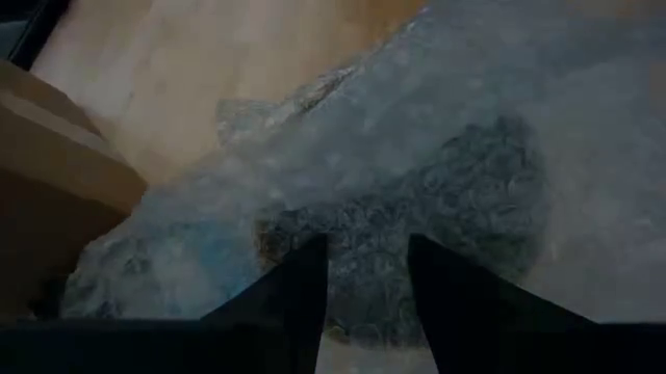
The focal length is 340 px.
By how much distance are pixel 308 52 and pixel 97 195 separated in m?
0.200

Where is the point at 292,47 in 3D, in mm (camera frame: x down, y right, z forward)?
(-131, -39, 307)

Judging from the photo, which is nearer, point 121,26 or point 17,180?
point 17,180

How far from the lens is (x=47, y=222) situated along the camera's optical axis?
0.578 feet

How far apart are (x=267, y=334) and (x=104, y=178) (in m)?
0.241

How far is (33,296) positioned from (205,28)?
28.9 centimetres

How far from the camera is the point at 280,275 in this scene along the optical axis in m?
0.075

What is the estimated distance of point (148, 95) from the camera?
34.7cm

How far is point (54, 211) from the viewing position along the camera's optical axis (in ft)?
0.579

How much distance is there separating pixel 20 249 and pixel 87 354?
0.634ft

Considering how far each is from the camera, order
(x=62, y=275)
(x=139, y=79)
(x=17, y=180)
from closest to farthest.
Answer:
(x=17, y=180)
(x=62, y=275)
(x=139, y=79)

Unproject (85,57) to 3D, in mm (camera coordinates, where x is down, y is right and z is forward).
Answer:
(-164, -307, 410)

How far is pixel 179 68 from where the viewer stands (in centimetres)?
34.7

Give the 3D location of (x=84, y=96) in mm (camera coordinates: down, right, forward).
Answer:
(-108, -287, 382)

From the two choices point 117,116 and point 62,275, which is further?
point 117,116

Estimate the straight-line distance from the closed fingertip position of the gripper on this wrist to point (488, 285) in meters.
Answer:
0.045

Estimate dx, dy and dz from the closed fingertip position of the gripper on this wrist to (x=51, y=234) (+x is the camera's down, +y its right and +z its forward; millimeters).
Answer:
(5, -163, 70)

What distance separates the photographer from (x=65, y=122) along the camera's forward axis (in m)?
0.266

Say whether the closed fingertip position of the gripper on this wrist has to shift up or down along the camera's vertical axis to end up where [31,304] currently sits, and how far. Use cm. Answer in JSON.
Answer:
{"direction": "down", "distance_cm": 4.6}

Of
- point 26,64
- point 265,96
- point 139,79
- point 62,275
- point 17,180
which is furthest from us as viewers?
point 26,64

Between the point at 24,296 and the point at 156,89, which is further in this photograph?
the point at 156,89

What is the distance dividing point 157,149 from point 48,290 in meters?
0.157

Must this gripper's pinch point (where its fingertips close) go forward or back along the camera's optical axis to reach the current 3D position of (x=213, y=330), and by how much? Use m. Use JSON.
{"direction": "back", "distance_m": 0.076}

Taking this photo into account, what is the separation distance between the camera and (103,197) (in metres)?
0.203

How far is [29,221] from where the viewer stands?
6.66 inches

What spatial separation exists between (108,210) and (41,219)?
0.033m

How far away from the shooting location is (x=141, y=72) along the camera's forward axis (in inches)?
14.38
